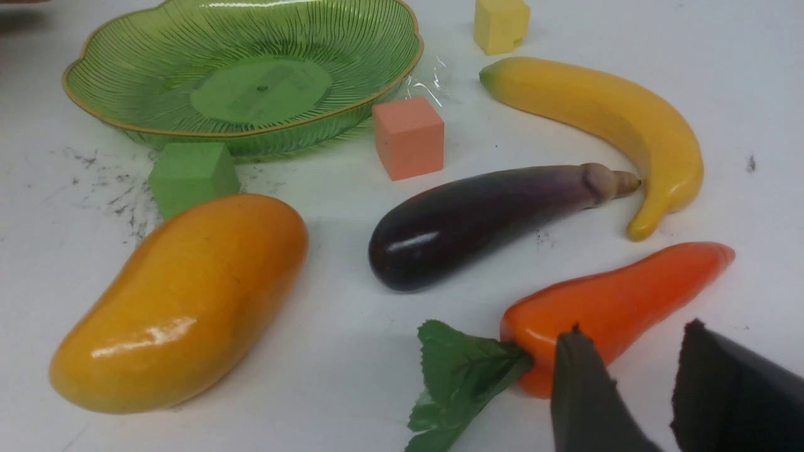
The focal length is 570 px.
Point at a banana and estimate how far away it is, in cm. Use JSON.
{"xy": [562, 91], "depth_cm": 37.6}
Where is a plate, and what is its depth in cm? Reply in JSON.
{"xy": [258, 74], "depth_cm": 46.1}
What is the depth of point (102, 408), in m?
0.210
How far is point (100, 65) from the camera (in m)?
0.406
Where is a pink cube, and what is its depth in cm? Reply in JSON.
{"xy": [409, 123], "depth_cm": 33.5}
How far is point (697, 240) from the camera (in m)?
0.311
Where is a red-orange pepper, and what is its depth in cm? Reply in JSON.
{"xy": [615, 302], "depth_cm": 23.8}
